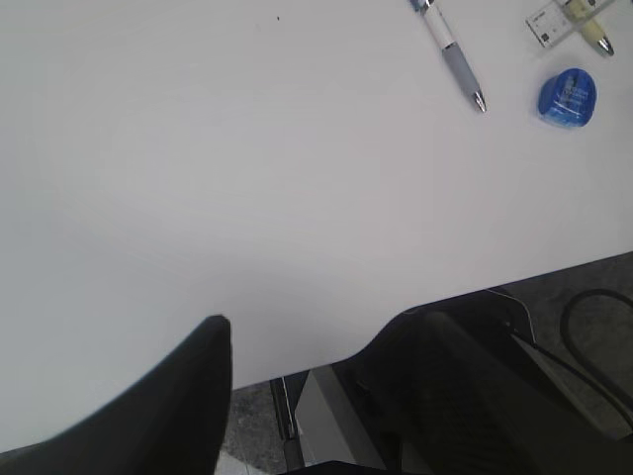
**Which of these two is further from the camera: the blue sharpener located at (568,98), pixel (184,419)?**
The blue sharpener located at (568,98) is farther.

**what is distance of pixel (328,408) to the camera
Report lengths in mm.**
I'd estimate 812 mm.

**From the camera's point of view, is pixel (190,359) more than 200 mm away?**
No

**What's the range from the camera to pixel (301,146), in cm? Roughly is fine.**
About 35 cm from the camera.

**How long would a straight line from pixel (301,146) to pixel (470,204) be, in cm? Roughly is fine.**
The distance is about 13 cm.

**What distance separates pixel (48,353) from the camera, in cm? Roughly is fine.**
32 cm from the camera.

